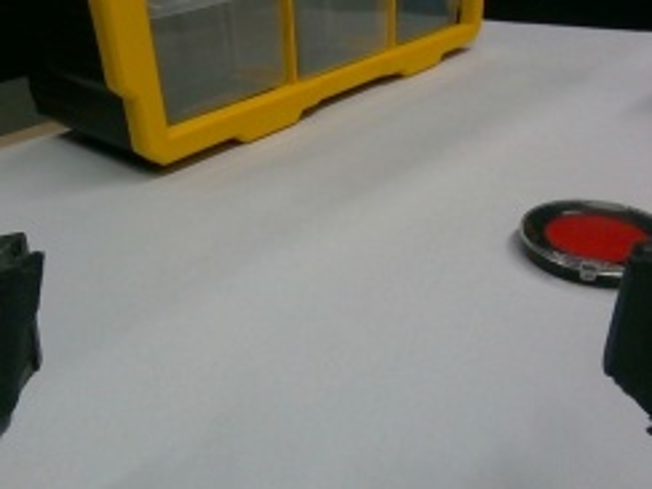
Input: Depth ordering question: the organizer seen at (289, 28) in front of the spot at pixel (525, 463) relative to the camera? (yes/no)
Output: No
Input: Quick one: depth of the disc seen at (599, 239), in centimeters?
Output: 25.2 centimeters
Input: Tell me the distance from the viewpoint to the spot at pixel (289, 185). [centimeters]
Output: 32.8 centimeters
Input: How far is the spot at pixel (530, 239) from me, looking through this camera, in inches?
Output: 9.9 inches
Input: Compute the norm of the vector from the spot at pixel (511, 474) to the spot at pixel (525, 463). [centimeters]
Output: 0.6 centimeters
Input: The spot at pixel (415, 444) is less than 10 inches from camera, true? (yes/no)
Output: Yes
